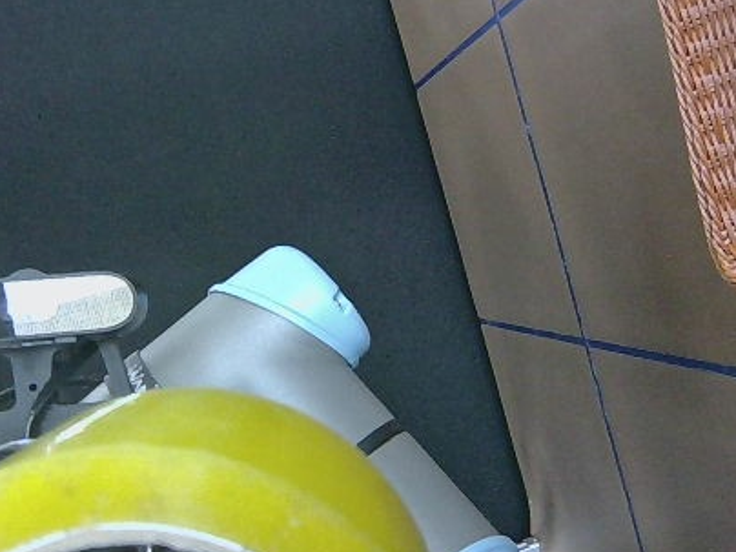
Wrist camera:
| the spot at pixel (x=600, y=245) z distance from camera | 906 millimetres. |
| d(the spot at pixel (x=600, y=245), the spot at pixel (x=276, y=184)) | 634 millimetres. |
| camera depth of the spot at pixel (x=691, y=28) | 560 millimetres. |
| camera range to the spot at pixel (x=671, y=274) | 785 millimetres. |
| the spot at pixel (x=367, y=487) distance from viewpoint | 136 millimetres. |
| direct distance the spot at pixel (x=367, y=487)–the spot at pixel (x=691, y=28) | 515 millimetres. |
